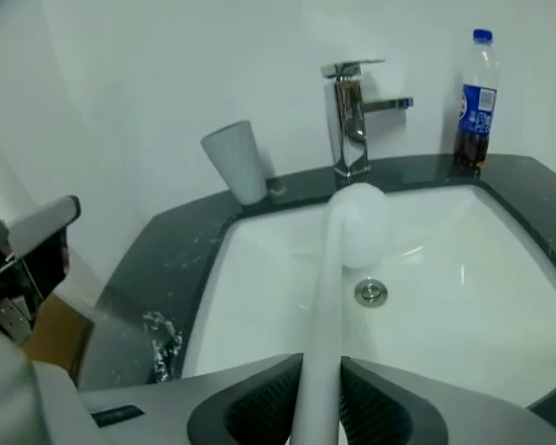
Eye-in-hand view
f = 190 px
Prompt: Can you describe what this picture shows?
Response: A gripper holds a white long-handled tool with a rounded head over a white sink set in a dark counter, with a chrome faucet, a pale cup and a blue-capped bottle of dark drink along the back.

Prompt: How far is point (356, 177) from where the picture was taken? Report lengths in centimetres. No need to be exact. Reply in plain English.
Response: Depth: 36 cm.

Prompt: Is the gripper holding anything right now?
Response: Yes, it is holding a white long-handled tool with a rounded white head.

